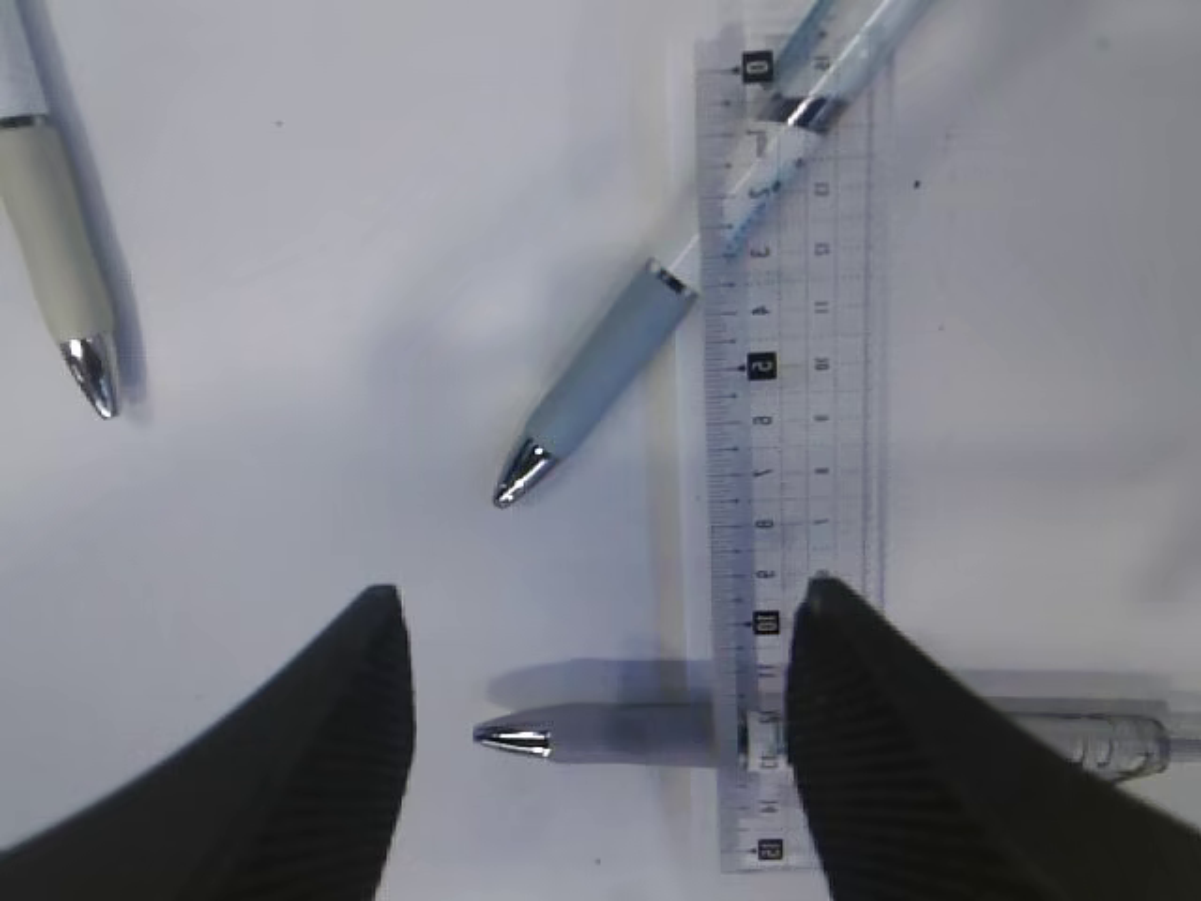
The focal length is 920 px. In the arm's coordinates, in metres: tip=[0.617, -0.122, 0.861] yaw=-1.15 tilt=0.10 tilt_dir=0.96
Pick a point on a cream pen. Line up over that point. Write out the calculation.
Cream pen: at (55, 224)
Spot straight below the gripper: (606, 435)
Error right in the picture ~ -0.100 m
Error up in the picture ~ 0.040 m
Picture right, in the arm's axes = (cos(yaw), sin(yaw)) = (cos(-1.15), sin(-1.15)) = (0.408, -0.913)
Picture up, in the arm's axes = (-sin(yaw), cos(yaw)) = (0.913, 0.408)
Move = error right * picture right + error up * picture up = -0.100 * (0.408, -0.913) + 0.040 * (0.913, 0.408) = (-0.004, 0.108) m
Target = tip + move = (0.617, -0.122) + (-0.004, 0.108) = (0.613, -0.014) m
Distance to move = sqrt((-0.004)**2 + 0.108**2) = 0.108 m
Lined up before the move (within 0.02 m)? 0.108 >= 0.02, so no
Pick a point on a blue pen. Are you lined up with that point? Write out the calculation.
Blue pen: at (612, 366)
Spot straight below the gripper: (606, 435)
Error right in the picture ~ 0.001 m
Error up in the picture ~ 0.016 m
Picture right, in the arm's axes = (cos(yaw), sin(yaw)) = (cos(-1.15), sin(-1.15)) = (0.408, -0.913)
Picture up, in the arm's axes = (-sin(yaw), cos(yaw)) = (0.913, 0.408)
Move = error right * picture right + error up * picture up = 0.001 * (0.408, -0.913) + 0.016 * (0.913, 0.408) = (0.015, 0.006) m
Target = tip + move = (0.617, -0.122) + (0.015, 0.006) = (0.632, -0.116) m
Distance to move = sqrt(0.015**2 + 0.006**2) = 0.016 m
Lined up (within 0.02 m)? 0.016 < 0.02, so yes
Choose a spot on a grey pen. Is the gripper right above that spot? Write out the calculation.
Grey pen: at (631, 733)
Spot straight below the gripper: (606, 435)
Error right in the picture ~ 0.005 m
Error up in the picture ~ -0.059 m
Picture right, in the arm's axes = (cos(yaw), sin(yaw)) = (cos(-1.15), sin(-1.15)) = (0.408, -0.913)
Picture up, in the arm's axes = (-sin(yaw), cos(yaw)) = (0.913, 0.408)
Move = error right * picture right + error up * picture up = 0.005 * (0.408, -0.913) + (-0.059) * (0.913, 0.408) = (-0.052, -0.029) m
Target = tip + move = (0.617, -0.122) + (-0.052, -0.029) = (0.565, -0.151) m
Distance to move = sqrt((-0.052)**2 + (-0.029)**2) = 0.060 m
Lined up (within 0.02 m)? 0.060 >= 0.02, so no
